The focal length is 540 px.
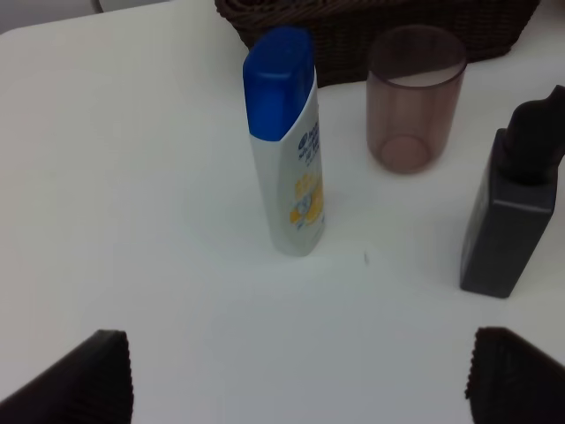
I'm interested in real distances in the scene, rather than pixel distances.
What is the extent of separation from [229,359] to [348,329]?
8.7 cm

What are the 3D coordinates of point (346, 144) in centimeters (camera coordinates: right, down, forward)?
(5.9, -5.8, 48.5)

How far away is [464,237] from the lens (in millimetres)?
422

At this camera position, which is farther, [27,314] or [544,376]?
[27,314]

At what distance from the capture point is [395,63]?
405 millimetres

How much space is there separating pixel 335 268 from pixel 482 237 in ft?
0.40

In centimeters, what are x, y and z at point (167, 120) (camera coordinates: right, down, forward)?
(-11.0, -8.5, 52.0)

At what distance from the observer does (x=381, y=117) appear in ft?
1.33

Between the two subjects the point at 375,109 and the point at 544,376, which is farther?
the point at 375,109

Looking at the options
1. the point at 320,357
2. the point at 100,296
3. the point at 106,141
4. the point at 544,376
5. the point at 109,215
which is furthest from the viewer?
the point at 106,141

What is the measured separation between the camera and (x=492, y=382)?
0.348ft

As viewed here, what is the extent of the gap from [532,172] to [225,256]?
0.765ft

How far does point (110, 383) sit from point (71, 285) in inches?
13.70

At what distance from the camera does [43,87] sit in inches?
21.96

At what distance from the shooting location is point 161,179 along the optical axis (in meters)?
0.48

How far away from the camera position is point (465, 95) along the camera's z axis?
0.51 metres

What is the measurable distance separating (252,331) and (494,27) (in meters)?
0.34

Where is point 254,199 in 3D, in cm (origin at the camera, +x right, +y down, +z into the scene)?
(-2.3, -0.8, 45.8)

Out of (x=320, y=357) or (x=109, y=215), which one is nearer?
(x=320, y=357)

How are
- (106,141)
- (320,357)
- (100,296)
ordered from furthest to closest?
(106,141), (100,296), (320,357)

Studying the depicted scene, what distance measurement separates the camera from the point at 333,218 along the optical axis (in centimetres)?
44.1

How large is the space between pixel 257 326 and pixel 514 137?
8.46 inches

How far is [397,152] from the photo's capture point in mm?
431
